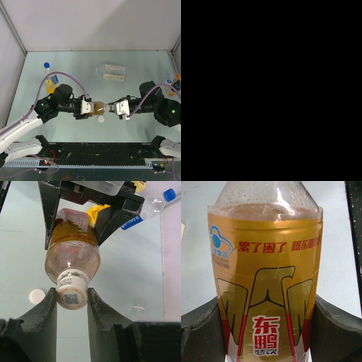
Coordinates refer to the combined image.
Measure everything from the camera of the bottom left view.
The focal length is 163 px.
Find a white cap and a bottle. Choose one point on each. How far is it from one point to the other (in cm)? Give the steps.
White cap: pixel (72, 296), depth ~ 13.5 cm
Bottle: pixel (73, 256), depth ~ 16.5 cm
Difference across the image ~ 3.6 cm
Depth difference = 16.5 - 13.5 = 3.0 cm
Straight-line distance = sqrt(difference across the image**2 + depth difference**2) = sqrt(3.6**2 + 3.0**2) = 4.7 cm
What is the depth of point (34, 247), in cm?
44.3
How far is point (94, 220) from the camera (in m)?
0.51
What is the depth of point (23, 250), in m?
0.43
